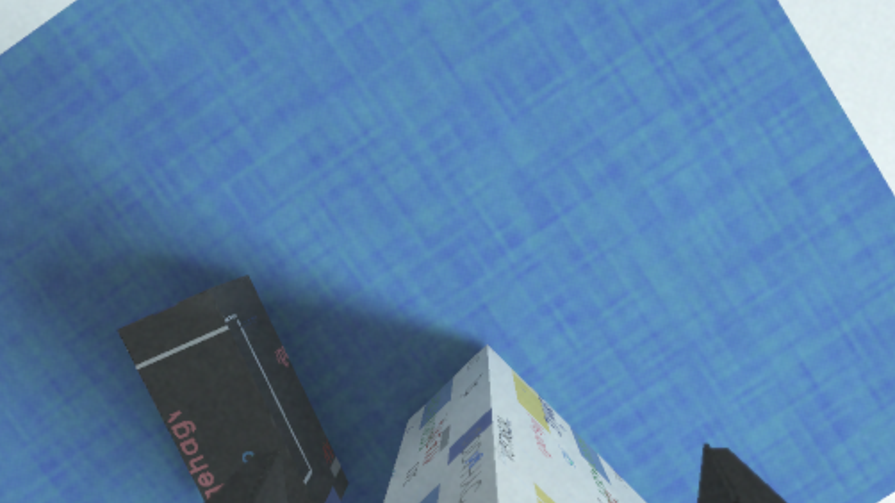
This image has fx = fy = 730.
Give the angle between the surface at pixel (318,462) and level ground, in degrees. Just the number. 90
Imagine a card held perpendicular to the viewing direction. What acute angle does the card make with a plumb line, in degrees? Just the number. 85
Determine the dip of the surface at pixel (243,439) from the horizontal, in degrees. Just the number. 0
